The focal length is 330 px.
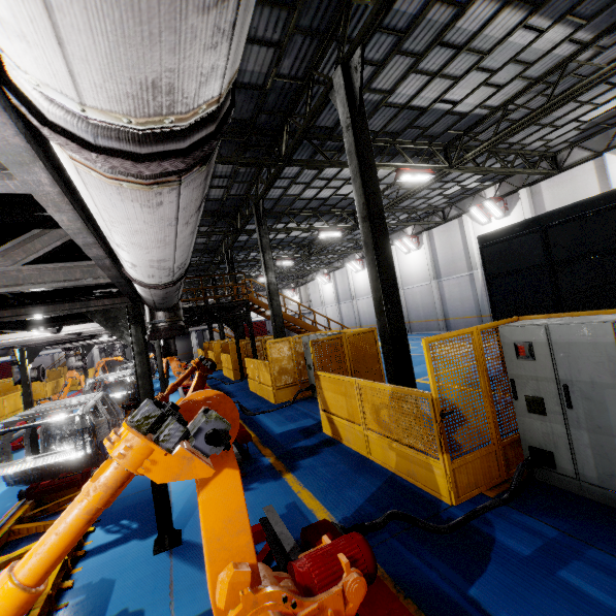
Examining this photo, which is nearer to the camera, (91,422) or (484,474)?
(484,474)

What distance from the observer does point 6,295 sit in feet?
13.9

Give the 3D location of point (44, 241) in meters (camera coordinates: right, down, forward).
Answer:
(-2.25, -0.57, 2.81)

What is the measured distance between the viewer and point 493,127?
13.3 m

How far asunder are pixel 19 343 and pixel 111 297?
6.74m

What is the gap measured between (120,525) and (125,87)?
6.75 metres

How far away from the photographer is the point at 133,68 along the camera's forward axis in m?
0.54

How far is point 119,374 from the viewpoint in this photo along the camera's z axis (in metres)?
14.3

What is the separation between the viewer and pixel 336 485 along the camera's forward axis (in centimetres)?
549

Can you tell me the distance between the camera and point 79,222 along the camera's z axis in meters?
1.54

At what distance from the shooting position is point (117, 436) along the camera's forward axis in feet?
5.20

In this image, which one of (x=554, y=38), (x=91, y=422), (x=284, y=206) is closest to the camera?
(x=91, y=422)

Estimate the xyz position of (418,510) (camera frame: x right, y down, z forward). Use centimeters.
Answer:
(148, 271, 449)

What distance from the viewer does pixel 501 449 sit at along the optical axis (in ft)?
16.0

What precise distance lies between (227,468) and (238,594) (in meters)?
0.62

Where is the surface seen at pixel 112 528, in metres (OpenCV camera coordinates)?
(-3.11, 3.52, 5.33)

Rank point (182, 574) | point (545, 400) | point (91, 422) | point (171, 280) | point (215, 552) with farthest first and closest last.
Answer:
point (91, 422) > point (545, 400) > point (182, 574) > point (171, 280) > point (215, 552)

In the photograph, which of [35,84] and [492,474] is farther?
[492,474]

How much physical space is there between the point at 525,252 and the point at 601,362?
686 cm

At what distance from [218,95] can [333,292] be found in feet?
131

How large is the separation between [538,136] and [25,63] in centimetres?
1941

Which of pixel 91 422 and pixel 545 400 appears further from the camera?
pixel 91 422

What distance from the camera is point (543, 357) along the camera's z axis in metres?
4.36
